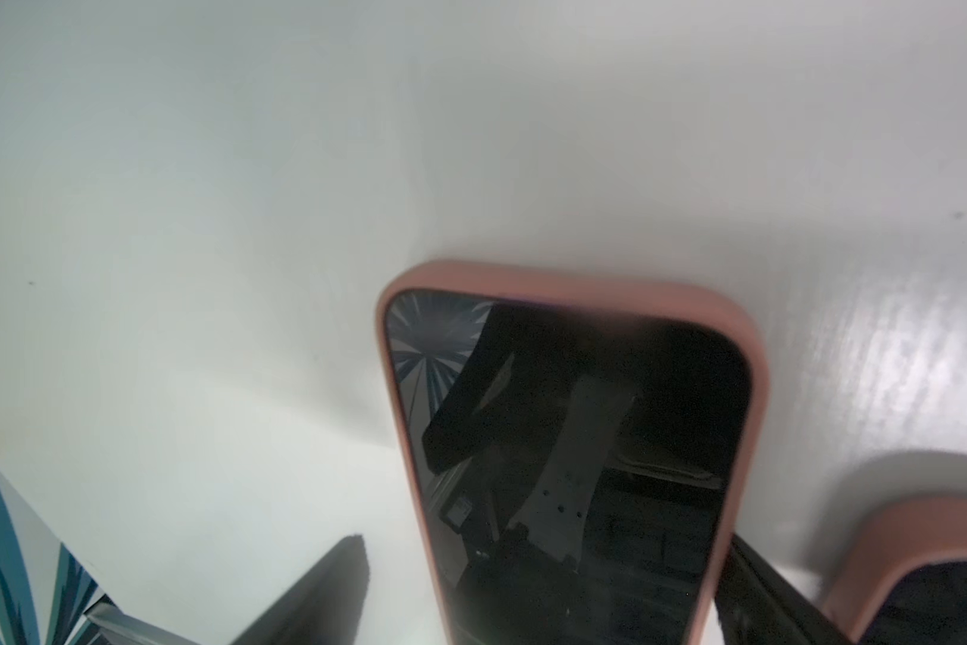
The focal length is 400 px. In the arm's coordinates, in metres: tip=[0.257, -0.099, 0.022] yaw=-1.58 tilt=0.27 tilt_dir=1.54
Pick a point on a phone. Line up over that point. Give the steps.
Phone: at (580, 393)
Going straight down, the gripper lands at: (538, 543)
Error right in the image ≈ 0.008 m
Error up in the image ≈ 0.042 m
Image right, in the arm's axes = (cos(yaw), sin(yaw)) = (cos(-1.58), sin(-1.58)) = (-0.009, -1.000)
Image up, in the arm's axes = (-sin(yaw), cos(yaw)) = (1.000, -0.009)
Move = error right · image right + error up · image up = 0.008 · (-0.009, -1.000) + 0.042 · (1.000, -0.009) = (0.042, -0.008) m
New position = tip + move = (0.257, -0.099) + (0.042, -0.008) = (0.299, -0.107) m
Distance to move = √(0.042² + (-0.008)²) = 0.043 m
Lined up before the move (within 0.02 m)? 0.043 ≥ 0.02, so no
